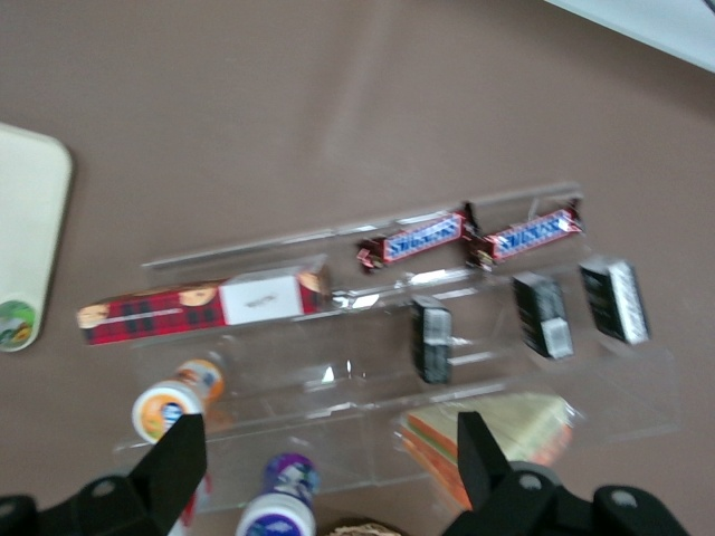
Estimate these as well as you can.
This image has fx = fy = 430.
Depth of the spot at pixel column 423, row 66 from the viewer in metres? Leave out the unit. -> 0.508
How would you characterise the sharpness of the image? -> Somewhat blurry
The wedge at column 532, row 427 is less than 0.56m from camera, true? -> yes
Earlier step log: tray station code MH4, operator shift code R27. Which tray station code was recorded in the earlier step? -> MH4
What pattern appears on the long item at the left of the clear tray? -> Red and black plaid
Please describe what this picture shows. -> A robot gripper is positioned above a brownish surface holding a clear plastic tray with candy bars, small dark boxes, a sandwich-like item, small bottles and a long red checked item.
